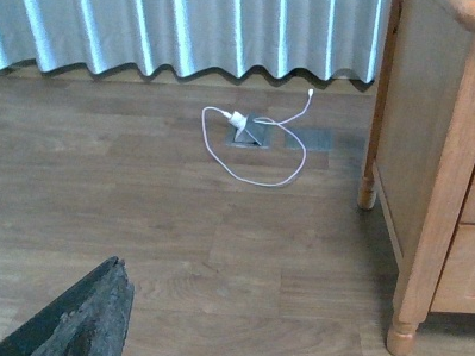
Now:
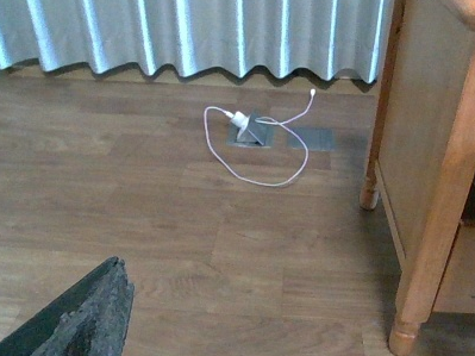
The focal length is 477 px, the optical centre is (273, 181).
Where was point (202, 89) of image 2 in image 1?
[201, 90]
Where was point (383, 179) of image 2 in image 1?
[381, 179]
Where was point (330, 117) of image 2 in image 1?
[328, 117]
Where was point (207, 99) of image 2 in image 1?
[205, 99]
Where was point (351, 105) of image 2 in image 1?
[349, 105]
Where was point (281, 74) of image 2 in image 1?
[279, 74]
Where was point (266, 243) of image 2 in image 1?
[263, 243]
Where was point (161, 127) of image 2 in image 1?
[159, 128]
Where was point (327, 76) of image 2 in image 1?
[325, 76]
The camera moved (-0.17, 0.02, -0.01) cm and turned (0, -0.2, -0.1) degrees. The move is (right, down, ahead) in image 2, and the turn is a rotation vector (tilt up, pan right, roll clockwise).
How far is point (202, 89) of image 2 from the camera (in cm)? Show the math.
In image 1: (201, 90)
Lens distortion: small
Without the rotation = (201, 90) rotated by (0, 0.2, 0.1) degrees = (203, 90)
Disparity in x = 203 - 202 = 1 px, too small to triangulate
Depth: about 154.0 cm
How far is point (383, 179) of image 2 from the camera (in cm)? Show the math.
In image 1: (381, 179)
Lens distortion: small
Without the rotation = (381, 179) rotated by (0, 0.2, 0.1) degrees = (383, 179)
Disparity in x = 383 - 383 = 0 px, too small to triangulate
Depth: about 85.7 cm
